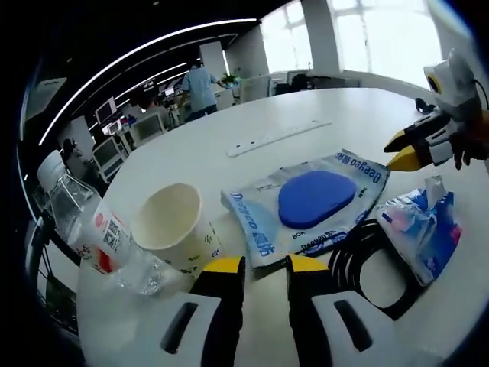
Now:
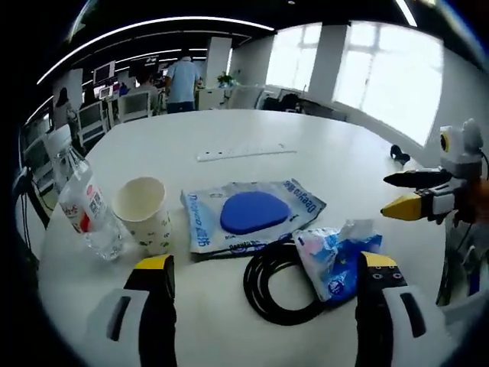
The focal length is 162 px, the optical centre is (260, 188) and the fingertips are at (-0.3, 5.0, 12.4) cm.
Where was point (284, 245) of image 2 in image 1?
[366, 228]
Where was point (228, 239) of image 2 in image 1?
[298, 238]
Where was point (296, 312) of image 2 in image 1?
[391, 307]
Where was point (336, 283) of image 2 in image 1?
[431, 259]
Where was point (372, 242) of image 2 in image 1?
[447, 202]
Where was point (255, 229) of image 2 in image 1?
[325, 217]
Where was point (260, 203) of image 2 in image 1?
[320, 184]
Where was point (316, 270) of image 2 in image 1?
[412, 249]
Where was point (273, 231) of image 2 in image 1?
[345, 214]
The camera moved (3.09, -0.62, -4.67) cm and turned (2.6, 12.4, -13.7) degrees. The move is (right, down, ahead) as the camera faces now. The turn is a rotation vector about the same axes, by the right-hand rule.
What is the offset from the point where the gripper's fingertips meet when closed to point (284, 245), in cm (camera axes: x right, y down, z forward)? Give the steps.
Same point in image 1: (366, 228)
Lens distortion: too large to triangulate
Depth ≈ 20.4 cm
Right of the camera ≈ 3.2 cm
Down from the camera ≈ 7.6 cm
From the fingertips = (right, down, depth) - fingertips = (3.2, 7.6, 20.4) - (-0.3, 5.0, 12.4) = (3.5, 2.6, 8.0) cm
Between the fingers? no
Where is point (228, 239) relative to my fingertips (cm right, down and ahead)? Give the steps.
Same point in image 1: (298, 238)
Lens distortion: too large to triangulate
Depth ≈ 19.8 cm
Right of the camera ≈ -4.0 cm
Down from the camera ≈ 6.5 cm
From the fingertips = (right, down, depth) - fingertips = (-4.0, 6.5, 19.8) - (-0.3, 5.0, 12.4) = (-3.7, 1.5, 7.4) cm
Between the fingers? no
